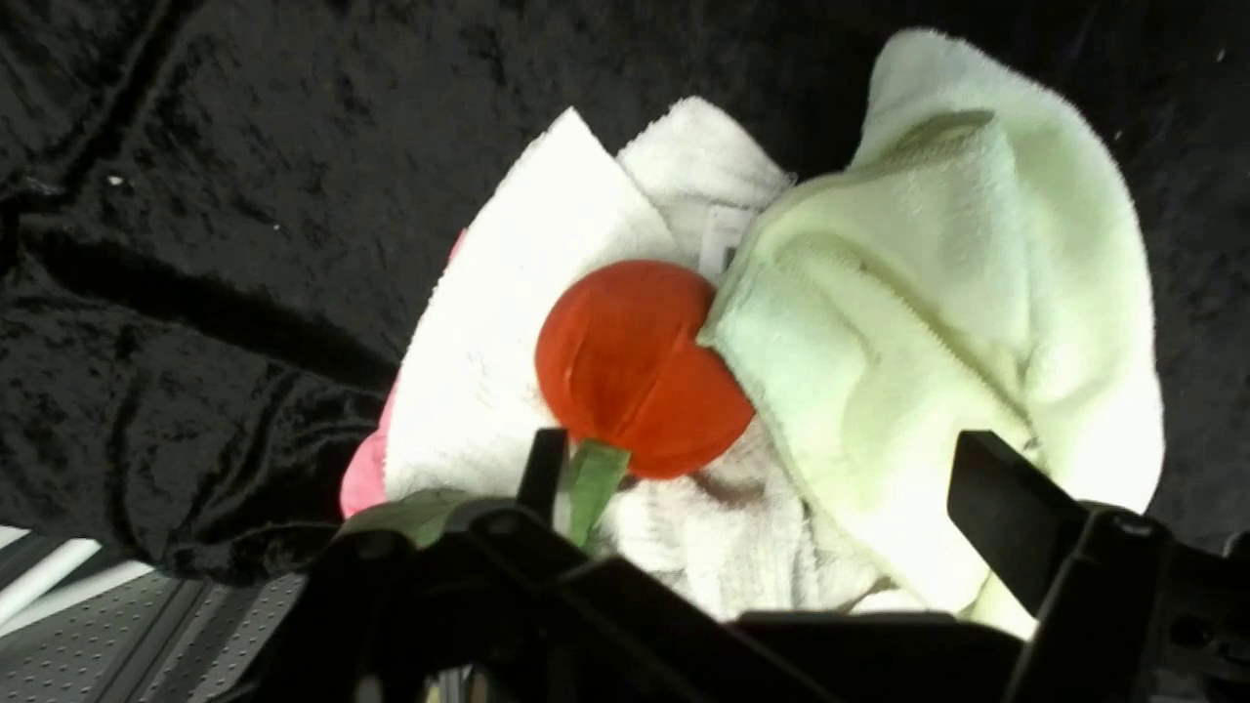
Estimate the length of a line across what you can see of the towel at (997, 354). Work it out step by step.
Real size ~ 15.9 cm
Edge pixels: (783, 196), (1158, 473)
Apparent size = sqrt((1158 - 783)**2 + (473 - 196)**2) = 466 px
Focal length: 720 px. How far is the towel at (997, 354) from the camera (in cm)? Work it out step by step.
Distance = focal length * real size / apparent size = 720 * 15.9 / 466 = 24.6 cm
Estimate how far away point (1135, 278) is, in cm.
23.4
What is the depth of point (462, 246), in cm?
29.1
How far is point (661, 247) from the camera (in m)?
0.289
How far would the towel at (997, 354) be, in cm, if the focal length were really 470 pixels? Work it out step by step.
Distance = focal length * real size / apparent size = 470 * 15.9 / 466 = 16.0 cm
